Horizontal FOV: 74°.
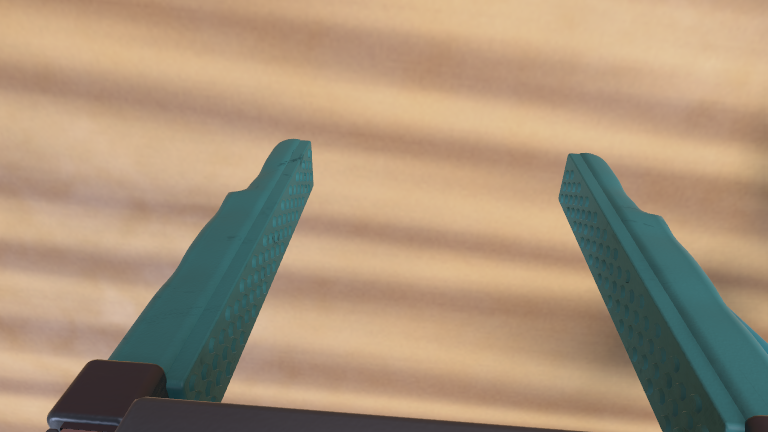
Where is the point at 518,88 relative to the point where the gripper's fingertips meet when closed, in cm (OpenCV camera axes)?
(5.5, -5.3, 10.7)

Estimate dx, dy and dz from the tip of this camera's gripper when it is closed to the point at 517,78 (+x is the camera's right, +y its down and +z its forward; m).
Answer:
(0.054, -0.058, 0.105)

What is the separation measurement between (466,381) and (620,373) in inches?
4.09

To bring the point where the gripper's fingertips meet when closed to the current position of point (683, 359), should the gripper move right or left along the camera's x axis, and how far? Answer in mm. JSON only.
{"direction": "right", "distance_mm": 34}

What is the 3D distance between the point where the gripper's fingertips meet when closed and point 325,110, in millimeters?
132

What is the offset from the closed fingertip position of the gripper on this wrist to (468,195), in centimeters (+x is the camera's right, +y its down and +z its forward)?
(3.2, 0.3, 13.2)

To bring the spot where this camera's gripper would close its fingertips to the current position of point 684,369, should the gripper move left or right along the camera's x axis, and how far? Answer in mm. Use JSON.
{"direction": "right", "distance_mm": 34}

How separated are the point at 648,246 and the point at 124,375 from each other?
0.10 meters

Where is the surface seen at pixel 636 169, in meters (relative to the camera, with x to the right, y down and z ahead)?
(0.144, -0.026, 0.290)

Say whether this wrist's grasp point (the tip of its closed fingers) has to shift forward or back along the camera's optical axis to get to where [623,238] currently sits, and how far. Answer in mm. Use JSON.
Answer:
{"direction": "back", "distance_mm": 49}

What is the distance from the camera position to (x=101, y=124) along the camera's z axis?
28.7 centimetres

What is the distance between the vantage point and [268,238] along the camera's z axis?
119mm

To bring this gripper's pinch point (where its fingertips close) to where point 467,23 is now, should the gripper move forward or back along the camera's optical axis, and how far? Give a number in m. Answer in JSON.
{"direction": "forward", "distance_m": 0.095}

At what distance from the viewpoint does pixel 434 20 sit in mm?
262

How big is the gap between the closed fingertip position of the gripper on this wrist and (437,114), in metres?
0.12

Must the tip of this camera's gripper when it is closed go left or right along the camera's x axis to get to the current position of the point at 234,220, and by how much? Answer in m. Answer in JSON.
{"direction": "left", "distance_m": 0.052}

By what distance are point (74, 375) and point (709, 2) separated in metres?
0.45

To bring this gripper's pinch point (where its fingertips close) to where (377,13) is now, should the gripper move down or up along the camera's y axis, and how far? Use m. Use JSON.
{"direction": "up", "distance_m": 0.089}

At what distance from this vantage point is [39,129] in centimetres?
28.9

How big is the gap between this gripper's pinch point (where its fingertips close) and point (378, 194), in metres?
0.13
